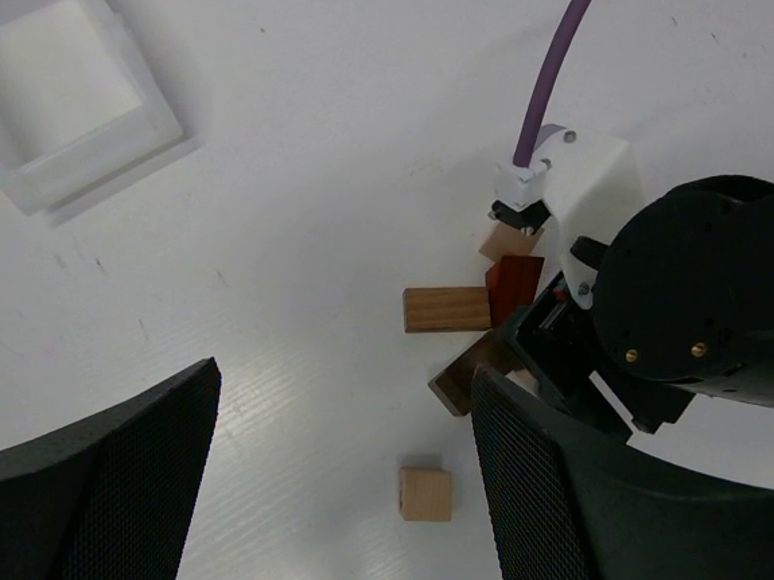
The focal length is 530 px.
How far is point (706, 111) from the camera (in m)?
0.43
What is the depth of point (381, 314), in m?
0.38
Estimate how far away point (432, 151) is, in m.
0.41
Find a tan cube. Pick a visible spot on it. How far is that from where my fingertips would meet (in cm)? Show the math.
Where the fingertips would meet: pixel (341, 371), depth ≈ 14.9 cm
Tan cube: pixel (426, 487), depth ≈ 32.7 cm
Ahead = object depth − fingertip depth = 32.7 − 14.9 = 17.8 cm
Right of the fingertips ≈ 4.5 cm
Down from the fingertips ≈ 9.4 cm
Distance = √(ahead² + right² + down²) = √(17.8² + 4.5² + 9.4²) = 20.6 cm
